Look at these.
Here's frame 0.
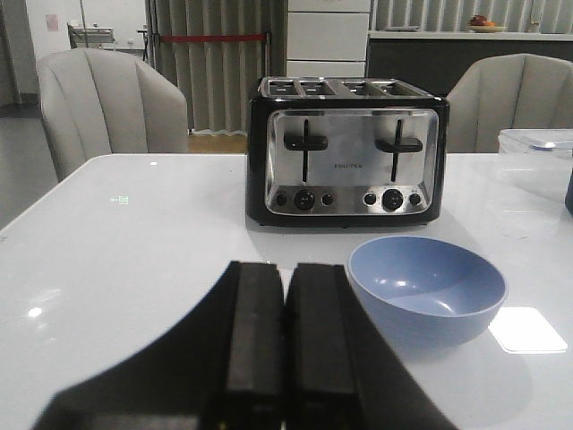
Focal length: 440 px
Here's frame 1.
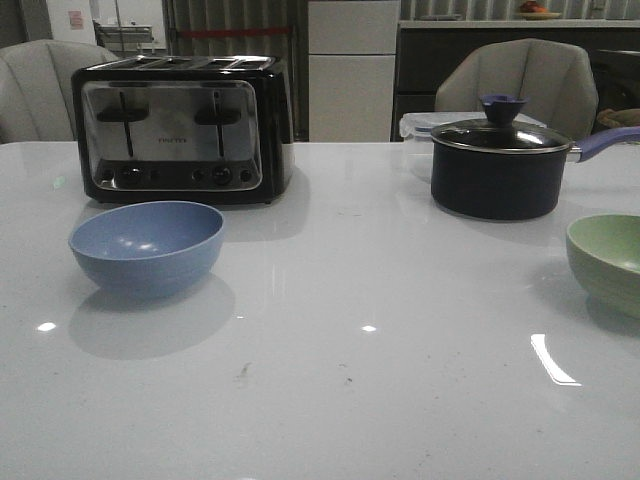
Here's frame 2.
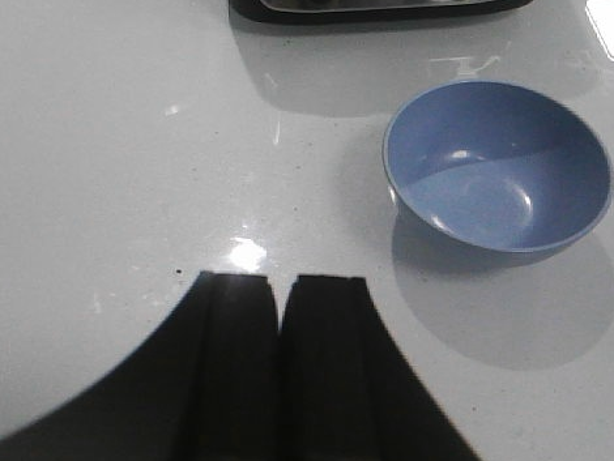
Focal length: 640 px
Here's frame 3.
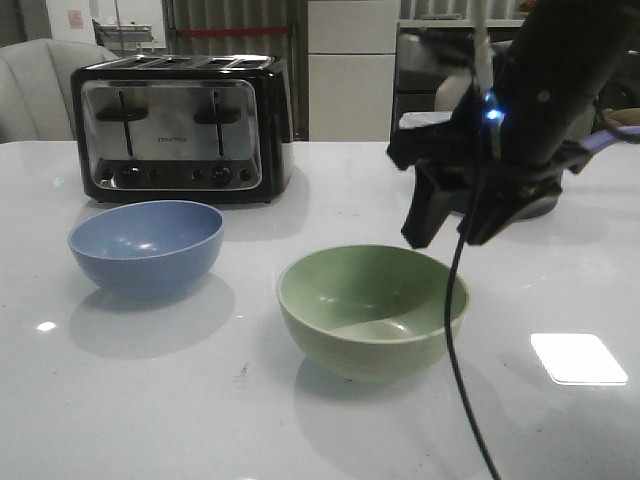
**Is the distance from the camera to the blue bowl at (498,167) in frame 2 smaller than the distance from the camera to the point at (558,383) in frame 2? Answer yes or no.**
no

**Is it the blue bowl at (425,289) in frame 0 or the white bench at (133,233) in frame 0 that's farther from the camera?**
the white bench

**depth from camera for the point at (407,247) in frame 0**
45.0 cm

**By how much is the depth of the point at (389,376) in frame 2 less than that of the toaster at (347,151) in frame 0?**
46.3 cm

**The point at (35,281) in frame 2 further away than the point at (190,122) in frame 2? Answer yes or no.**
no

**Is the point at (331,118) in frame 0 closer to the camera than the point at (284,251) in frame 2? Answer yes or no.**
no

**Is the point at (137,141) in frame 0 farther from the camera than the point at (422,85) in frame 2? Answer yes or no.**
yes

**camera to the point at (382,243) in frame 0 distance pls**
44.5 cm

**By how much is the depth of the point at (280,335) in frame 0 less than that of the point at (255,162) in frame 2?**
37.3 cm

